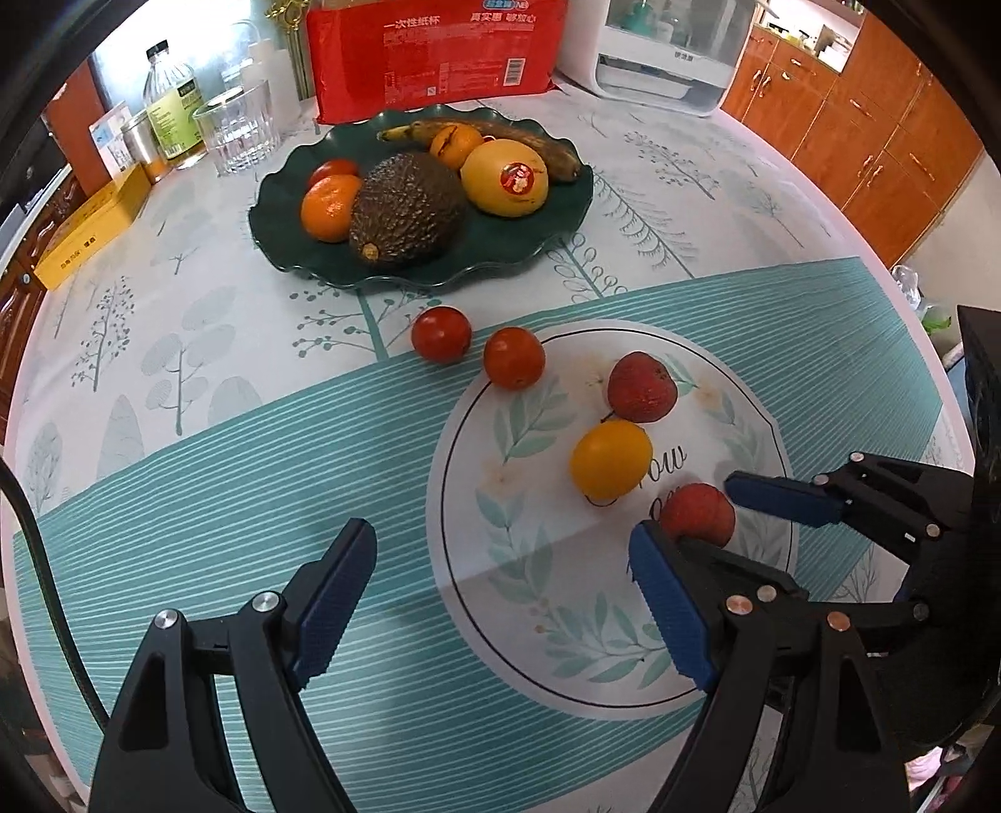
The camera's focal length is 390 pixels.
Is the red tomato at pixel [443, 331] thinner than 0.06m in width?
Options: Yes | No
Yes
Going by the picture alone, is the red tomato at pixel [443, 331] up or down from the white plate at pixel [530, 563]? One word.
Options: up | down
up
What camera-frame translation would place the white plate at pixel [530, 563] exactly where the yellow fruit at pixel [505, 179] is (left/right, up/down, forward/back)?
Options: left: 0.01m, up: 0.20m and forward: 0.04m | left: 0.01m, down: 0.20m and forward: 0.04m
left: 0.01m, up: 0.20m and forward: 0.04m
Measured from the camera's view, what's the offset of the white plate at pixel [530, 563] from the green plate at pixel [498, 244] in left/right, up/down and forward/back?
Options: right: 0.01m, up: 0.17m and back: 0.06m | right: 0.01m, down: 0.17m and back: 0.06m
right: 0.01m, down: 0.17m and back: 0.06m
